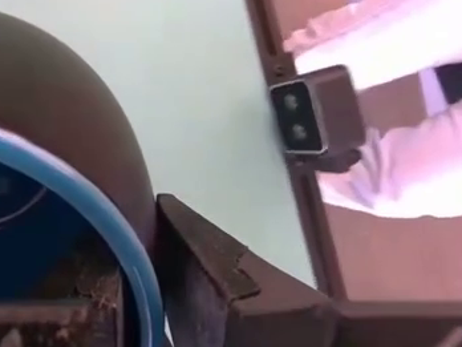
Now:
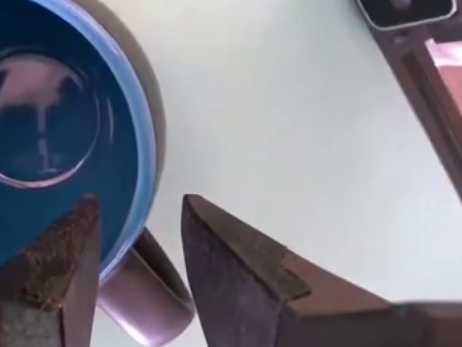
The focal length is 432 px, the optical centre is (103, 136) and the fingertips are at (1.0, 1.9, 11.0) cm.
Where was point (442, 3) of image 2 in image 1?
[318, 143]
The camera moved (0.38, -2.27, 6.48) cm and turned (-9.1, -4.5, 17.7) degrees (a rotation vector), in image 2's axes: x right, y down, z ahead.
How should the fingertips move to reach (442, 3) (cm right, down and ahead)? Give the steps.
Match in image 1: (318, 143)
Lens distortion: small
With the camera's turn undone = (318, 143) rotated by (9.1, 4.5, -17.7) degrees = (348, -2)
Parallax in x = 348 - 442 = -94 px
Pixels from centre = 348 - 103 = 245 px
Depth = (focal length * move right - pixels from centre * move ahead) / parallax = (432 * 0.38 - 245 * 6.48) / (-94) = (164.16 - 1587.6) / (-94) = -1423.44 / (-94) = 15.1 cm
Right of the camera ~ 12.0 cm
Down from the camera ~ -4.8 cm
Offset = (right, down, depth) - fingertips = (12.0, -4.8, 15.1) - (1.0, 1.9, 11.0) = (11.0, -6.7, 4.1) cm
Would the fingertips close on that exact spot? no
